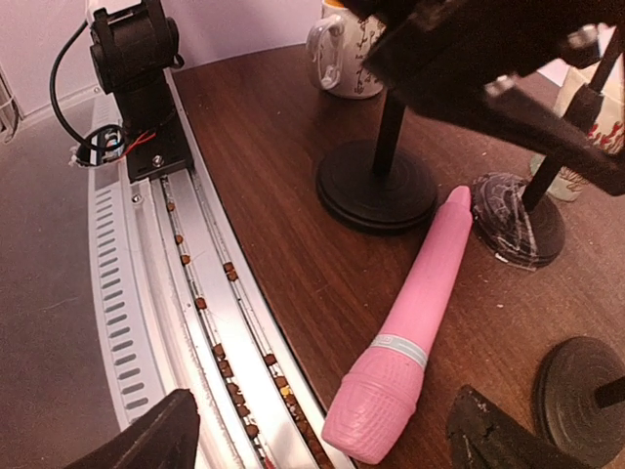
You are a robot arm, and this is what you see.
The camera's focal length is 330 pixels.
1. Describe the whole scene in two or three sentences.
A pink microphone lies on a dark brown wooden surface, with black stands on round bases around it and mugs toward the back. Along the left runs a silver metal track with a black mechanism and loose wires at its far end. Dark gripper parts show at the bottom edge.
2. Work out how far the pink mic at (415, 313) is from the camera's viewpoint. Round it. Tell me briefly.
The camera is 19 cm from the pink mic at (415, 313).
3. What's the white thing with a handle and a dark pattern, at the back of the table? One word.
Mug
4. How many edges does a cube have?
12 edges
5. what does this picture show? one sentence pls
A close-up view of a wooden tabletop next to a metal rail, with a pink microphone, black round-based stands and some mugs on it.
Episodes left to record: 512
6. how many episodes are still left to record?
512 episodes
